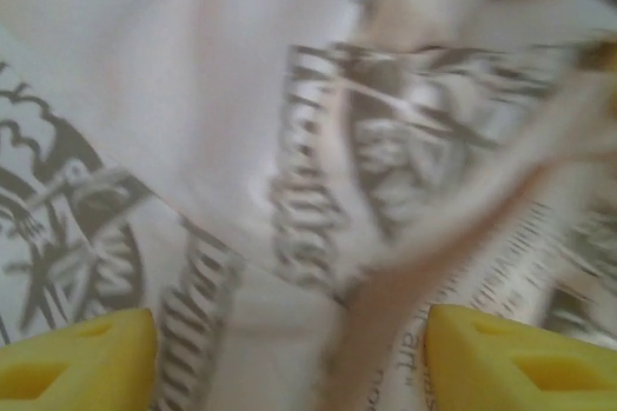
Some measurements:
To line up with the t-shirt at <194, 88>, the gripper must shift left.
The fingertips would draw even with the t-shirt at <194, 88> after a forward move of 0.040 m.
